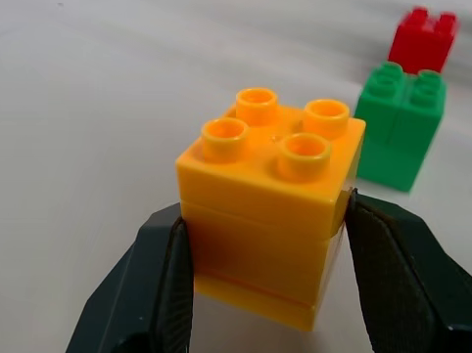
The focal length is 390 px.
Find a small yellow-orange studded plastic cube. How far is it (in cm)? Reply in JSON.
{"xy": [267, 173], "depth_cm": 7.8}
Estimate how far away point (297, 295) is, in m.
0.089
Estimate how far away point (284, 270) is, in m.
0.085
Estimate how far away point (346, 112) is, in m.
0.088
